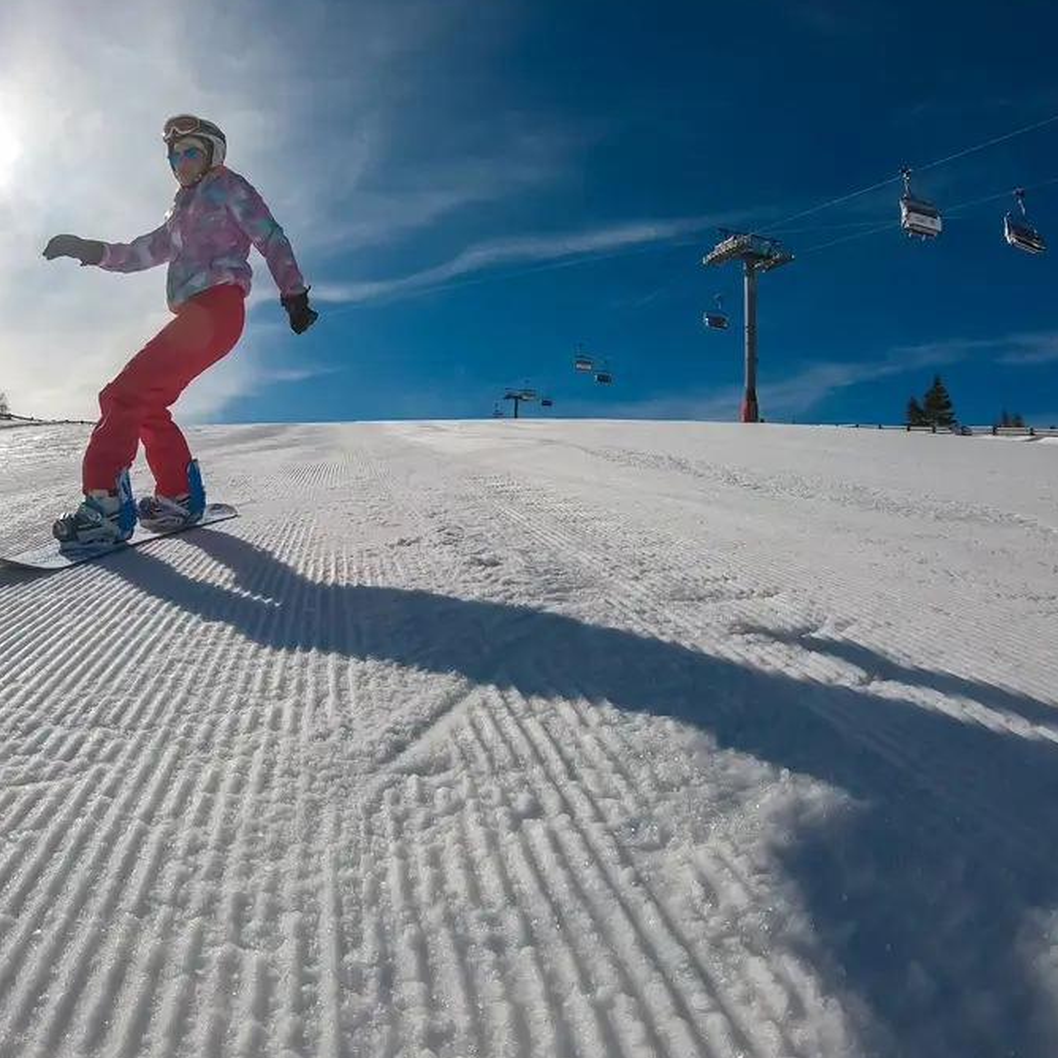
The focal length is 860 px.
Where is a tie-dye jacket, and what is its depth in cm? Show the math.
Position in the image: (211, 241)
Edge pixels: (103, 254), (287, 236)
Size in the image = √((287 − 103)² + (254 − 236)²) = 185 px
Physical size ≈ 78.3 cm
Depth = focal length × physical size / size in the image = 860 × 78.3 / 185 = 364.0 cm
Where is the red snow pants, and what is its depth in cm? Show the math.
Position in the image: (162, 390)
Edge pixels: (102, 490), (227, 285)
Size in the image = √((227 − 102)² + (490 − 285)²) = 240 px
Physical size ≈ 95.4 cm
Depth = focal length × physical size / size in the image = 860 × 95.4 / 240 = 341.9 cm
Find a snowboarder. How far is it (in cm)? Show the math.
Position in the image: (182, 341)
Edge pixels: (116, 537), (220, 132)
Size in the image = √((220 − 116)² + (537 − 132)²) = 418 px
Physical size ≈ 176.4 cm
Depth = focal length × physical size / size in the image = 860 × 176.4 / 418 = 362.9 cm
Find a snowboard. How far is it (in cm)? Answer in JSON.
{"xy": [97, 551], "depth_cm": 295.2}
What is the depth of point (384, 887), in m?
1.348
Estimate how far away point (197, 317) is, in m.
3.467
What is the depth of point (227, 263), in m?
3.593
